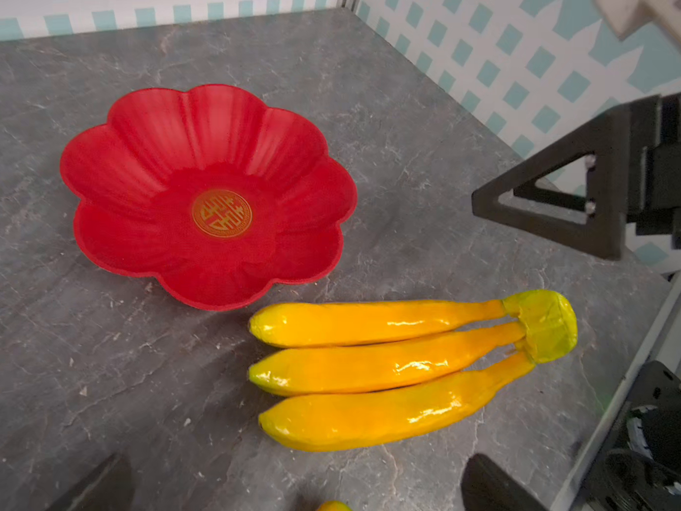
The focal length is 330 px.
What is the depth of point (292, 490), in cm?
23.6
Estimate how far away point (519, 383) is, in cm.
31.9
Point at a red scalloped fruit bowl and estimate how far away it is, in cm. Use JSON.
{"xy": [208, 183], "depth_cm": 35.5}
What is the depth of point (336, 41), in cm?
58.6
